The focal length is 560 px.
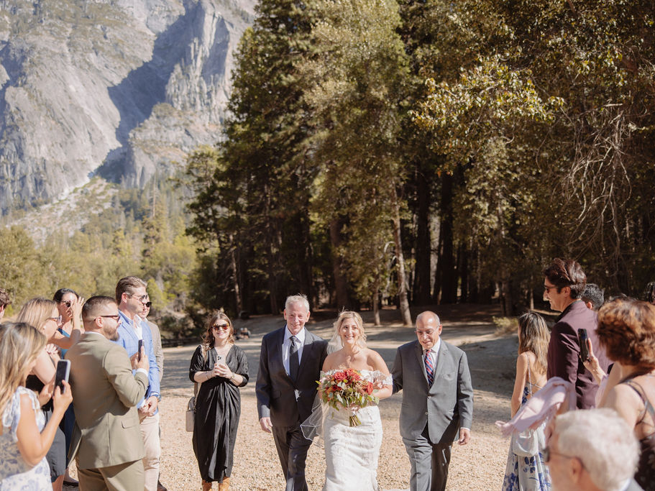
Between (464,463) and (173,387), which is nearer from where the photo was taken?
(464,463)

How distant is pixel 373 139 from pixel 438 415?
18081 mm

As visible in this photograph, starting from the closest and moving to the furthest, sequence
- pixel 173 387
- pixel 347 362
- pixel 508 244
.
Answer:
pixel 347 362, pixel 173 387, pixel 508 244

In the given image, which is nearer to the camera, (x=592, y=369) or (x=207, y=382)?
(x=592, y=369)

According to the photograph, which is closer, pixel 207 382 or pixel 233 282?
pixel 207 382

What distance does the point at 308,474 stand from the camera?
7112 millimetres

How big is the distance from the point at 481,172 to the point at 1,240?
3583 centimetres

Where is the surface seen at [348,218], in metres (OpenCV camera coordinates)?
(1.17, -1.49, 31.19)

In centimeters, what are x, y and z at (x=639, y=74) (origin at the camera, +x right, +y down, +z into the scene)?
(577, -316, 1026)

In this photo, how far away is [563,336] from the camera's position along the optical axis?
3.95 m

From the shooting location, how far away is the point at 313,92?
23.6 metres

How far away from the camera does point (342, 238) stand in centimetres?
3180

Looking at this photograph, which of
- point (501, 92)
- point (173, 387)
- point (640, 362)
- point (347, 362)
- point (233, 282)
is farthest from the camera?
point (233, 282)

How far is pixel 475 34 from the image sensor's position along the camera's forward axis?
1566 cm

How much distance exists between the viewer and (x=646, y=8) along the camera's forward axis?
1078cm

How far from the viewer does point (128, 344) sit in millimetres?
5381

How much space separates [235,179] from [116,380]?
31.6 metres

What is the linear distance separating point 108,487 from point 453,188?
27403 mm

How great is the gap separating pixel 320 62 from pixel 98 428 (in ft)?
75.8

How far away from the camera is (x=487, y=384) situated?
540 inches

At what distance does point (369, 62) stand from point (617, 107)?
11.8 m

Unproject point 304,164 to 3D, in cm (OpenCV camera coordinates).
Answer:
(-125, -437, 3028)

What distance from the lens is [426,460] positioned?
5.17m
